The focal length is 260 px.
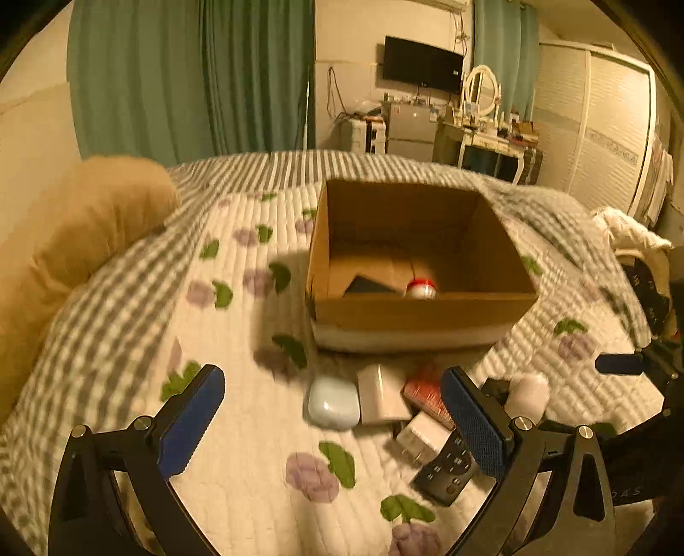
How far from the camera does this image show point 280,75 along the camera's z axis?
163.7 centimetres

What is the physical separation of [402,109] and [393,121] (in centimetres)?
12.5

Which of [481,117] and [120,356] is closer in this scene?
[120,356]

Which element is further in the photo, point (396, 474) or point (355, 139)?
point (355, 139)

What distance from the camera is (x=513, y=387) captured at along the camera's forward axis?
20.0 centimetres

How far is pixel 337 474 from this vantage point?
0.571 feet

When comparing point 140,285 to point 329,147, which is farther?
point 329,147

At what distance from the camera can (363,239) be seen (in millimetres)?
382

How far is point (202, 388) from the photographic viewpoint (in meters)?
0.08

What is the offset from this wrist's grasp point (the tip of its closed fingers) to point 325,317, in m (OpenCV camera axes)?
(-0.005, -0.015, 0.083)

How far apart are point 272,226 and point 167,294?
0.22 meters

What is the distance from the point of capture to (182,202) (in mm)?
387

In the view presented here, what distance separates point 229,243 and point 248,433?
0.899 ft

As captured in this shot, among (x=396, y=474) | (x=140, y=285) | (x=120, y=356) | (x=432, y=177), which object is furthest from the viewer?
(x=432, y=177)

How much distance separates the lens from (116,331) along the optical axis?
0.545ft

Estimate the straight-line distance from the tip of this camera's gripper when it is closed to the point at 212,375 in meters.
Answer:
0.06

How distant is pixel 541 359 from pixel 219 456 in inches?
13.00

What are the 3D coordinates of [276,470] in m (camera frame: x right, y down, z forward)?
(-0.040, 0.129, 0.158)

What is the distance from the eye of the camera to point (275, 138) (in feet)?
6.57

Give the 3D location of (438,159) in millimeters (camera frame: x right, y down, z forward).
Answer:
(981, -1222, 2053)

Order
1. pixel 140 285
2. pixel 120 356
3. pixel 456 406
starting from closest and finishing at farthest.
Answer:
pixel 456 406 < pixel 120 356 < pixel 140 285

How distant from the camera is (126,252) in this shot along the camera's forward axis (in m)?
0.23

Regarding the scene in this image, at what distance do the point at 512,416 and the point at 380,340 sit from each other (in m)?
0.15

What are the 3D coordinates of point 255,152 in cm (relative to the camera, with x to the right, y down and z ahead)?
(-69.0, -127.0, 206.3)

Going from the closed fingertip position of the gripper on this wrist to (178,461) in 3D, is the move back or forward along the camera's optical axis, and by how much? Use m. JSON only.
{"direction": "back", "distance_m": 0.072}

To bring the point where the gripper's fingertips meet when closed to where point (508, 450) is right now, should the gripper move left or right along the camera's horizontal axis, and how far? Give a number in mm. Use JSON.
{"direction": "right", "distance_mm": 51}

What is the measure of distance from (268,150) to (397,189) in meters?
2.20
